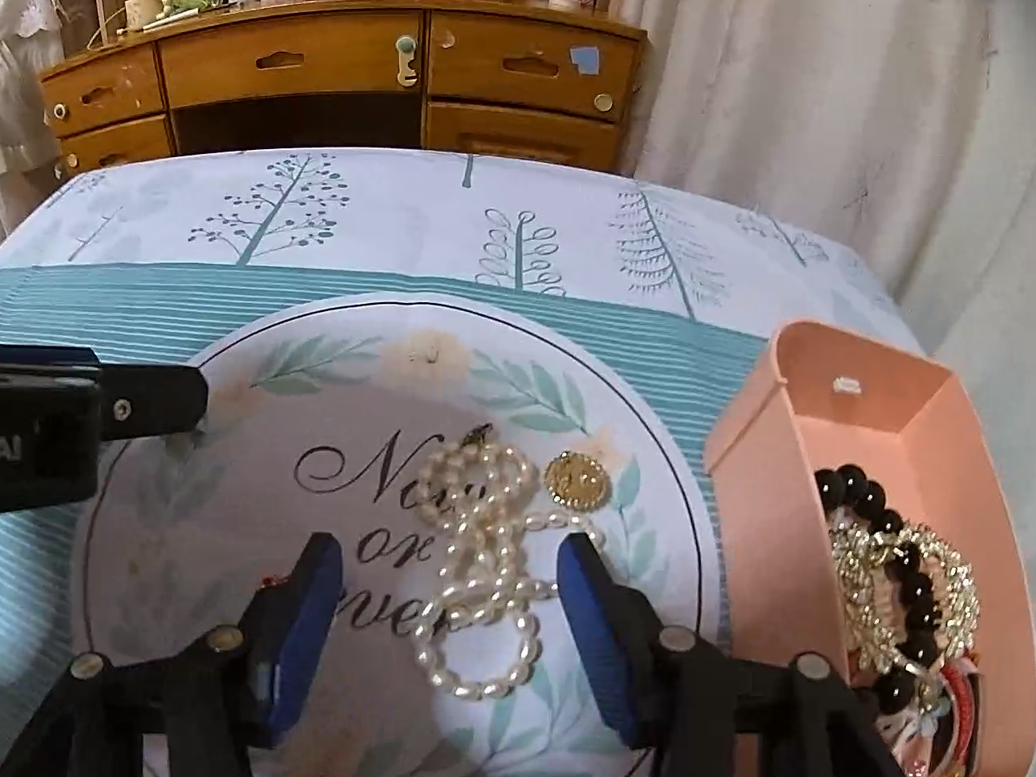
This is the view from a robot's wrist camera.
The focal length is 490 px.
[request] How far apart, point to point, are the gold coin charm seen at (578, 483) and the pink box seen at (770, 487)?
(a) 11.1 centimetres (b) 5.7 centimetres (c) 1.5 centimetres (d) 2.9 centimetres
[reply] b
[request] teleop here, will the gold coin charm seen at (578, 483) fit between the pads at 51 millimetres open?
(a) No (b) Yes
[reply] b
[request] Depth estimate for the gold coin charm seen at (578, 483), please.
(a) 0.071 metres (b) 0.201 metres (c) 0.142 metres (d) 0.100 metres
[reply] c
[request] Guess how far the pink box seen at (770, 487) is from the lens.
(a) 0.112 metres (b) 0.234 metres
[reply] a
